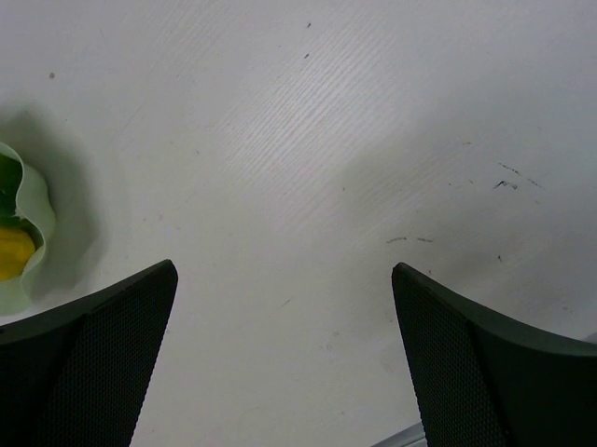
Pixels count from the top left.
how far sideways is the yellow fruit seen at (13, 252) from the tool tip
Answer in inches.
left 11.9
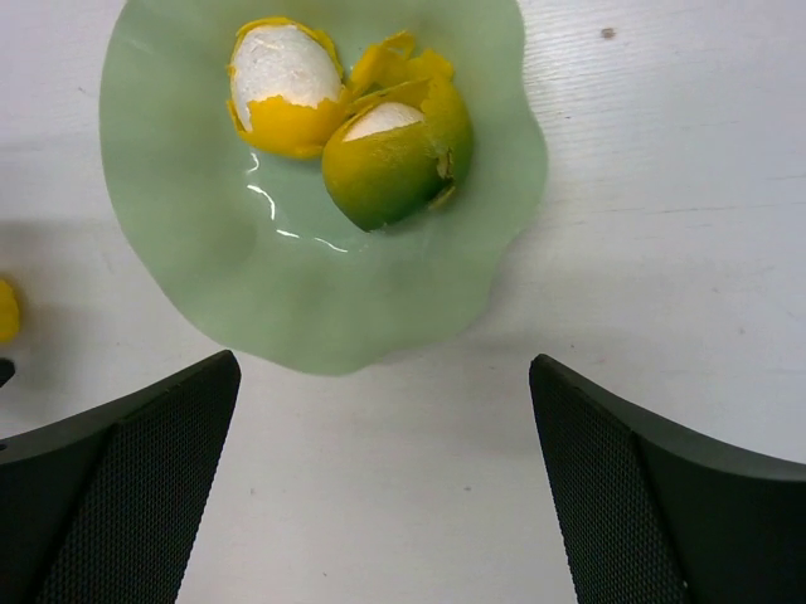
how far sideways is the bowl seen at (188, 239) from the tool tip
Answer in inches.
left 4.6
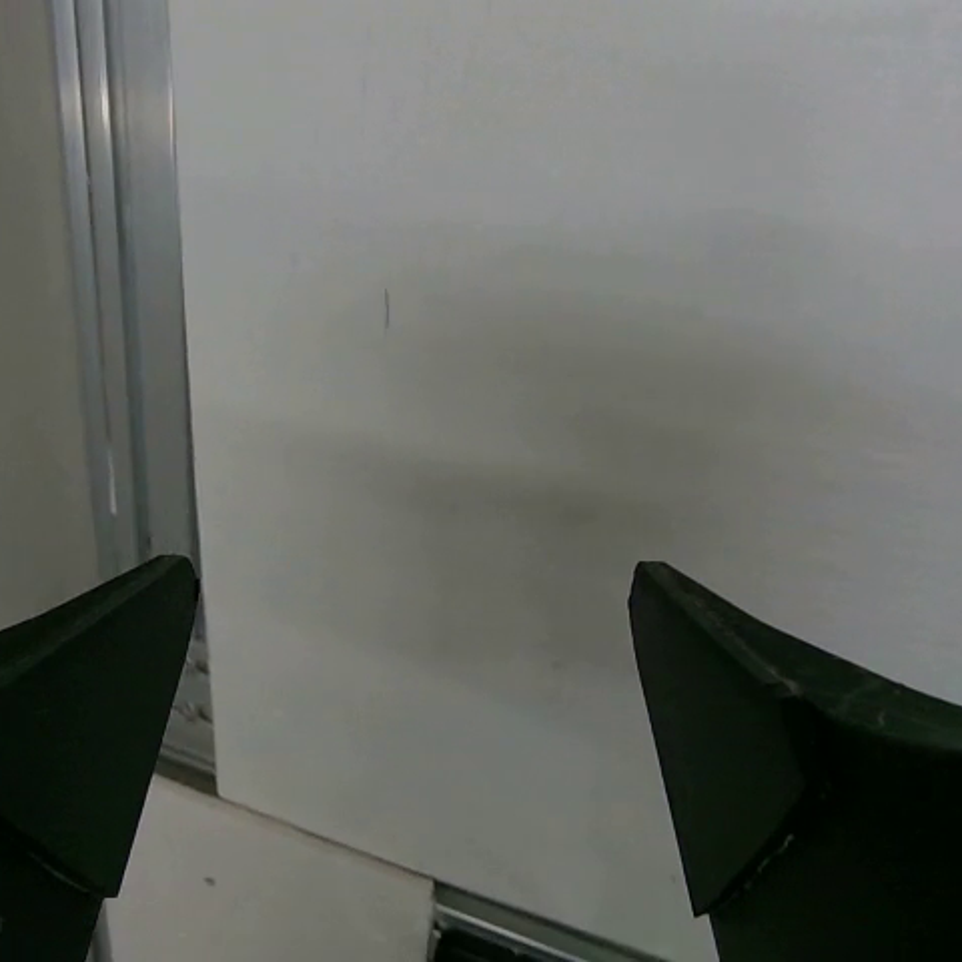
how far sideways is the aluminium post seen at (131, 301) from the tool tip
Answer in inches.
left 4.8
